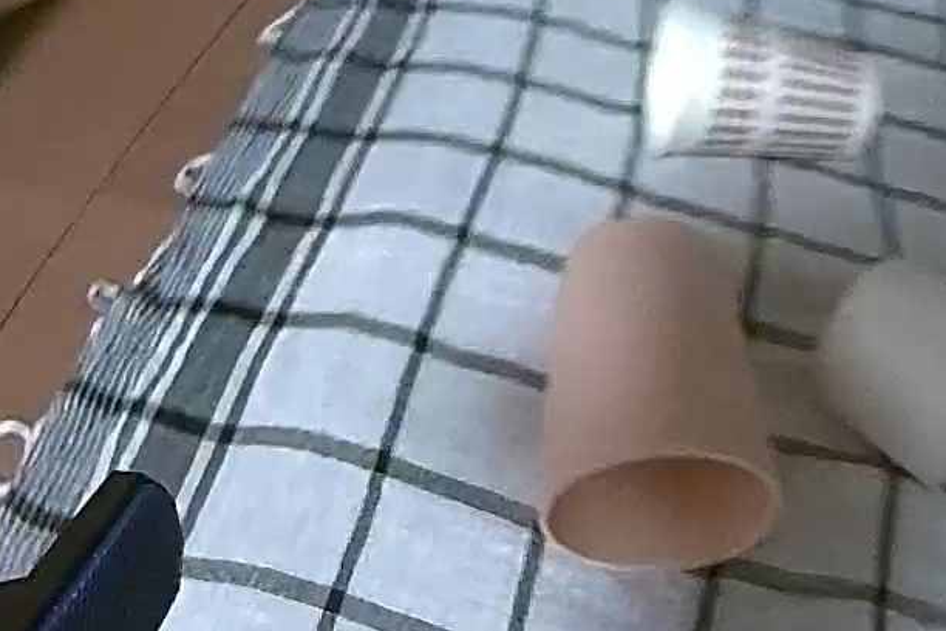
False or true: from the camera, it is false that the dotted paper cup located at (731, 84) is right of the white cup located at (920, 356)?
True.
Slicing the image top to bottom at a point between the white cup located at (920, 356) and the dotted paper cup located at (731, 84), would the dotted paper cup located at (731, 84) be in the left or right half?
Left.
